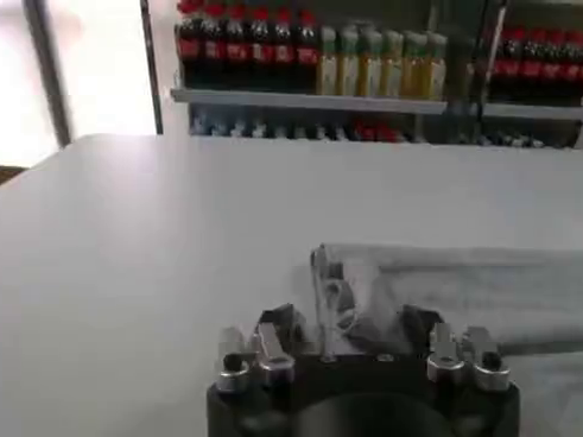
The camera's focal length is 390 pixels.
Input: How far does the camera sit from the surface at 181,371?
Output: About 197 mm.
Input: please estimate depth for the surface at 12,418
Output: Looks like 175 mm.
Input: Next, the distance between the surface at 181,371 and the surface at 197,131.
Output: That's roughly 1317 mm.
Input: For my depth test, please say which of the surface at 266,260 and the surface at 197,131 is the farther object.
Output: I'd go with the surface at 197,131.
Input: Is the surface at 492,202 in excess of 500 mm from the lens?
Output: No.
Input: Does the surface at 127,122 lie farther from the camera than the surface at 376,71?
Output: Yes.
